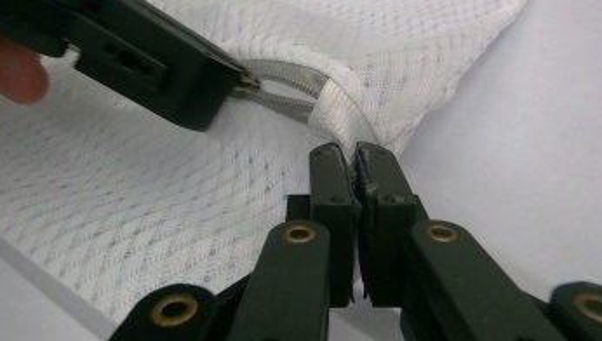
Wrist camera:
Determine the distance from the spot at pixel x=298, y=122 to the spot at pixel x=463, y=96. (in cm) 8.3 cm
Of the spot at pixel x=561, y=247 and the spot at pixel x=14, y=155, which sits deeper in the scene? the spot at pixel x=14, y=155
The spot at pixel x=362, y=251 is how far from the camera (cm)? 8.4 cm
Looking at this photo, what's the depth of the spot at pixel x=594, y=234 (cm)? 12.6 cm
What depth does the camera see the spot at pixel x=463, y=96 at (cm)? 16.8 cm
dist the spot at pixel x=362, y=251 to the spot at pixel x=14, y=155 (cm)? 17.1 cm
